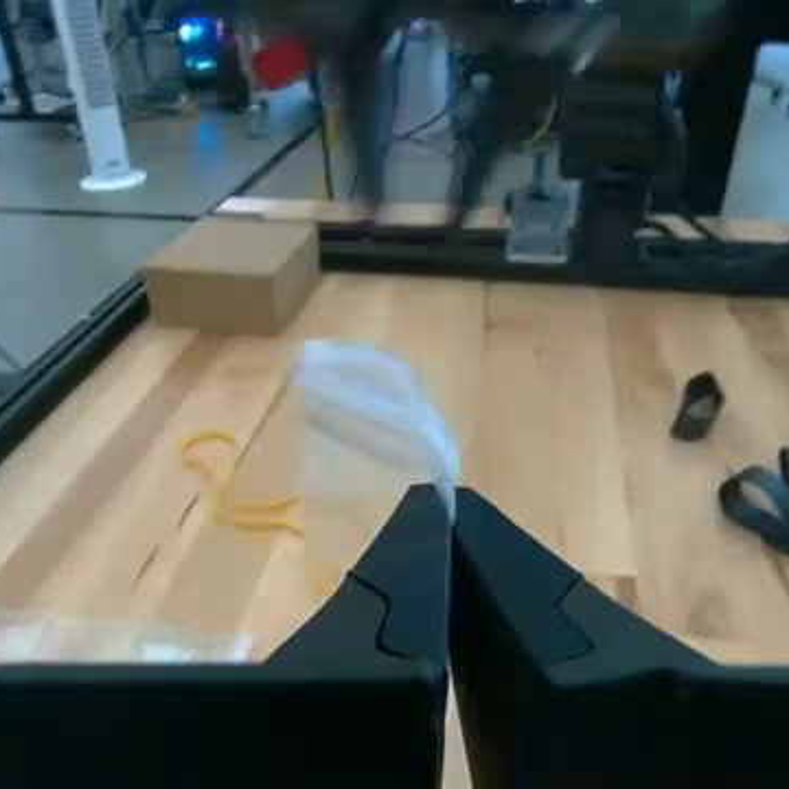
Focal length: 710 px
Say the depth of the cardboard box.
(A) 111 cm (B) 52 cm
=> (B) 52 cm
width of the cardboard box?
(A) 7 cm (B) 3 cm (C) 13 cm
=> (C) 13 cm
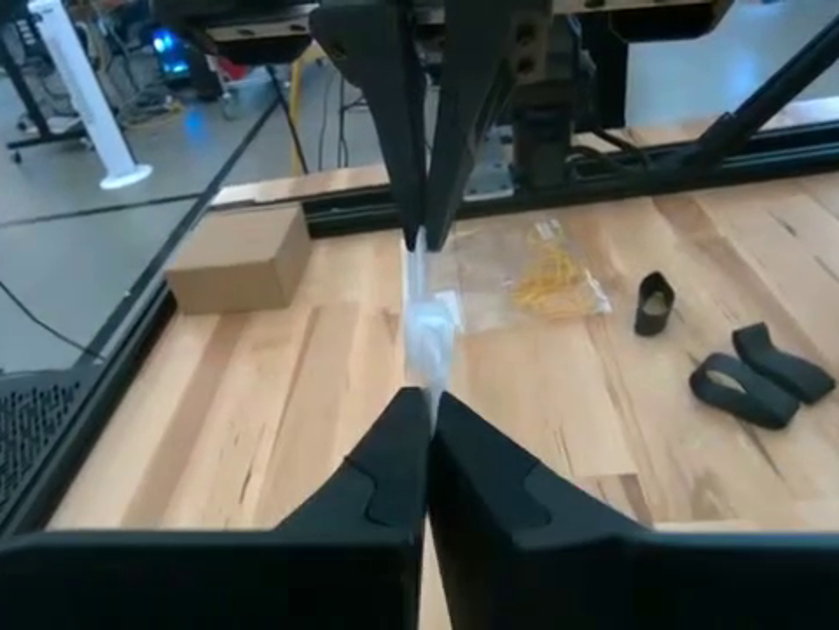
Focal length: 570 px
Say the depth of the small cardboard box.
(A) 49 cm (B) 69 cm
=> (A) 49 cm
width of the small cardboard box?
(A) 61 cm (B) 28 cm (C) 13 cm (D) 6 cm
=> (C) 13 cm
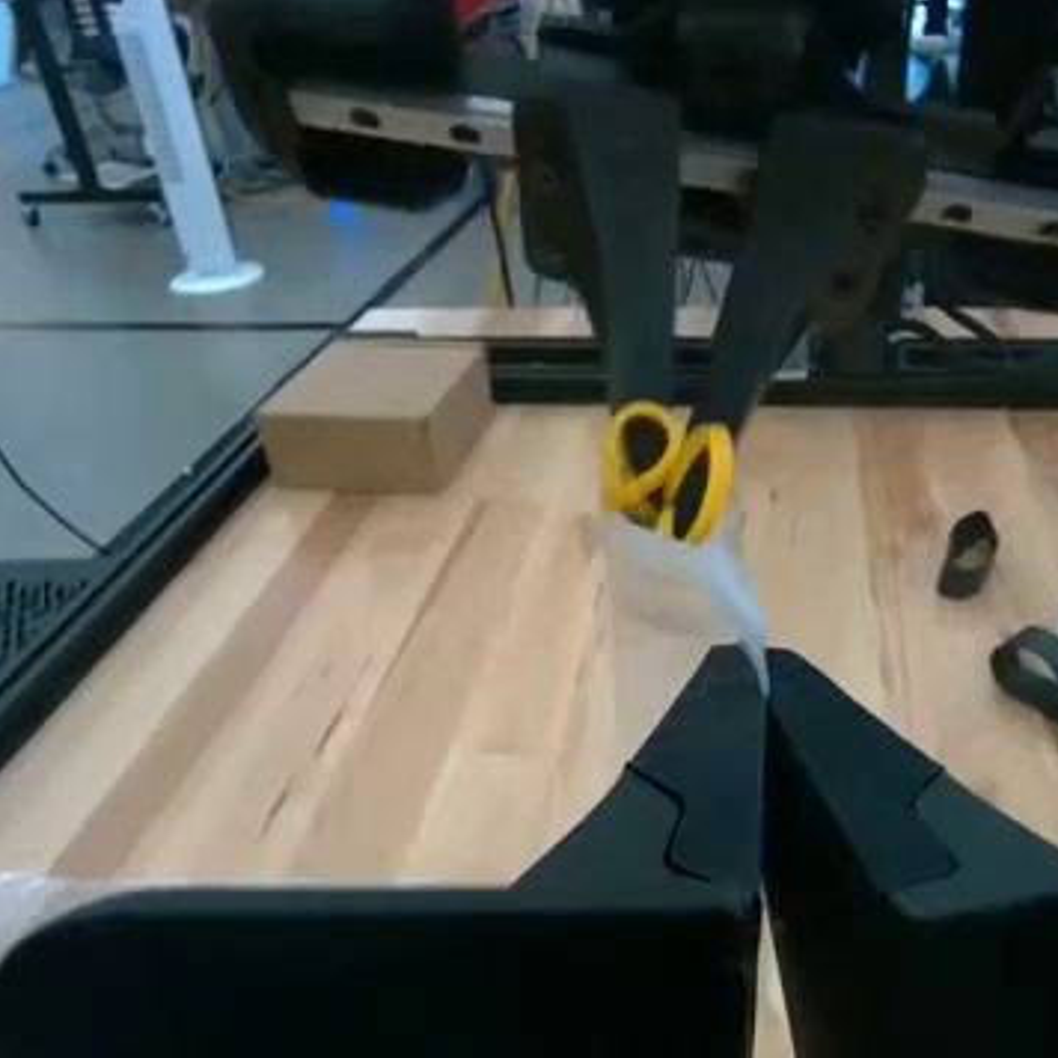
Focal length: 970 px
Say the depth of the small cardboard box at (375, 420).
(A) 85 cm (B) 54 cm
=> (B) 54 cm
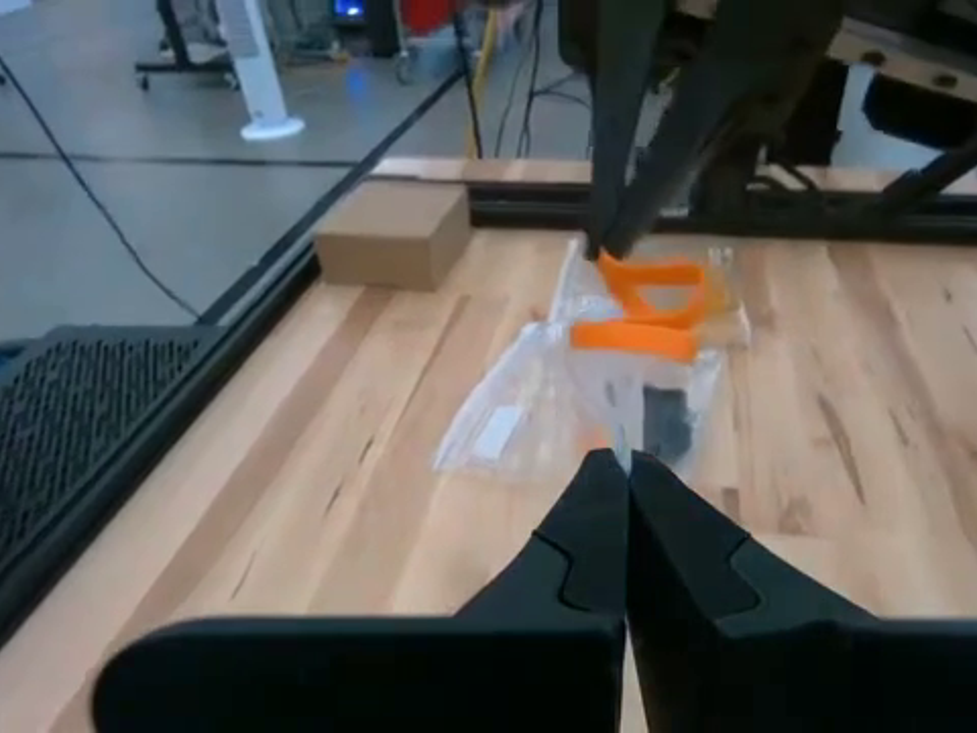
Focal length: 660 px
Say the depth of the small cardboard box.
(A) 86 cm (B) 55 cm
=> (B) 55 cm
